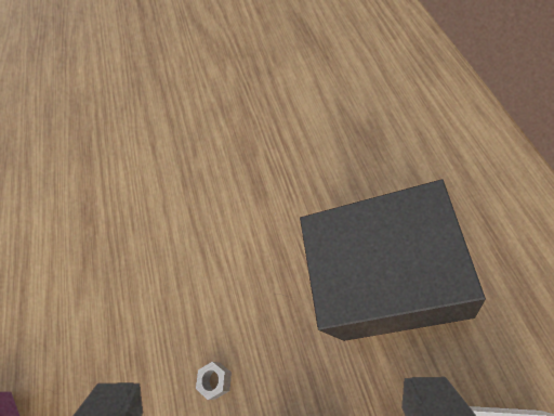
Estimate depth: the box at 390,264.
187 mm
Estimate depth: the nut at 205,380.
256 mm
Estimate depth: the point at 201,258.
299 mm
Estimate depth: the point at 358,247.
195 mm
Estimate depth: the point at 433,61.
293 mm
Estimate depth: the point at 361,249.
194 mm
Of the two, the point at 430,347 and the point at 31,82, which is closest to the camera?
The point at 430,347
